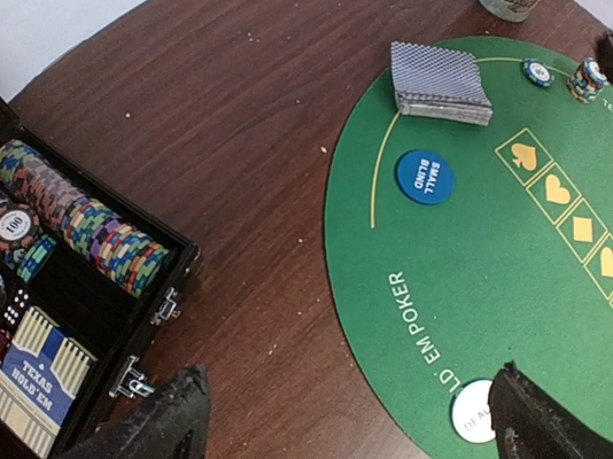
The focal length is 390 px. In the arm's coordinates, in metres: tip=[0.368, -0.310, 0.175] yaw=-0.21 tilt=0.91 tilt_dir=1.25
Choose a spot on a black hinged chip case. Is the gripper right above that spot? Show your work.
Black hinged chip case: pixel (97, 298)
Where the gripper would land: (318, 383)
Gap right in the picture: about -0.163 m
Gap up in the picture: about 0.043 m
Picture right, in the arm's axes = (cos(yaw), sin(yaw)) = (cos(-0.21), sin(-0.21)) = (0.978, -0.208)
Picture up, in the arm's axes = (-sin(yaw), cos(yaw)) = (0.208, 0.978)
Move = gap right * picture right + gap up * picture up = -0.163 * (0.978, -0.208) + 0.043 * (0.208, 0.978) = (-0.150, 0.076) m
Goal = tip + move = (0.368, -0.310) + (-0.150, 0.076) = (0.218, -0.234) m
Distance to move = sqrt((-0.150)^2 + 0.076^2) = 0.168 m
Lined up (within 0.02 m)? 0.168 >= 0.02, so no
